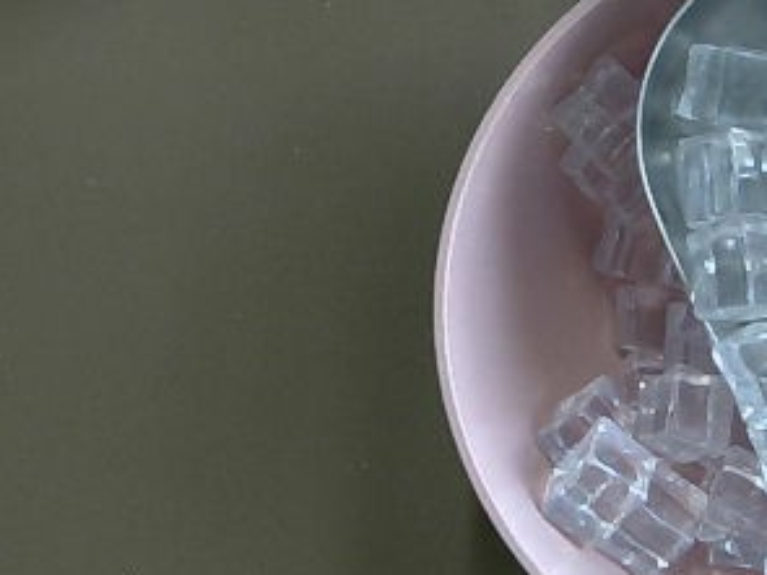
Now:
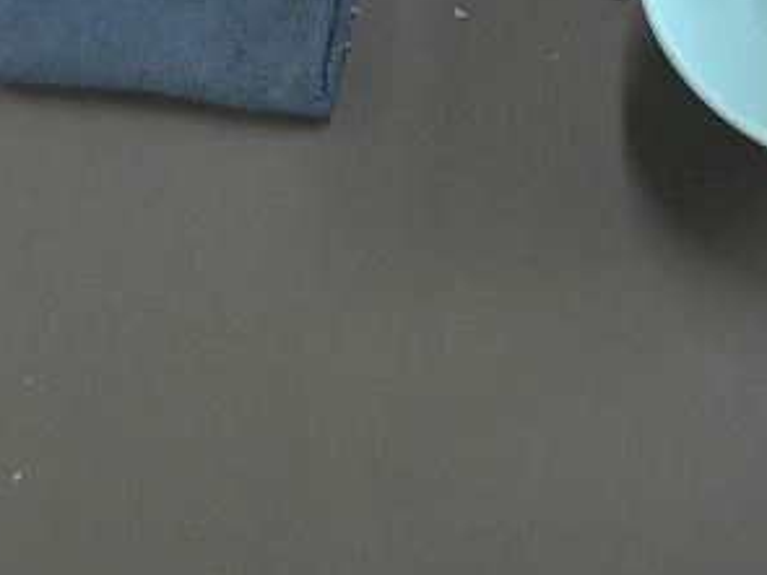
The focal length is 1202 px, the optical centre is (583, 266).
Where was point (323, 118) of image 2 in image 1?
out of view
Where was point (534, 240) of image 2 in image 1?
out of view
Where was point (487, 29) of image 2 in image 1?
out of view
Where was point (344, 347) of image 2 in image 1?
out of view
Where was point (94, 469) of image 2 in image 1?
out of view
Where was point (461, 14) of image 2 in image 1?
out of view
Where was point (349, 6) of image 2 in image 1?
out of view
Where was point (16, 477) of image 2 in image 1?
out of view
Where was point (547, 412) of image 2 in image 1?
out of view
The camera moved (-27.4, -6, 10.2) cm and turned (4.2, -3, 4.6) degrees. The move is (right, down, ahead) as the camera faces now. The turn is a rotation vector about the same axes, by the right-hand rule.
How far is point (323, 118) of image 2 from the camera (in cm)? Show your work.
Match in image 1: out of view, so can't triangulate
Estimated depth ~ 37.0 cm
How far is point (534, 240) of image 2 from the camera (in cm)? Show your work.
Match in image 1: out of view, so can't triangulate
Estimated depth ~ 35.4 cm
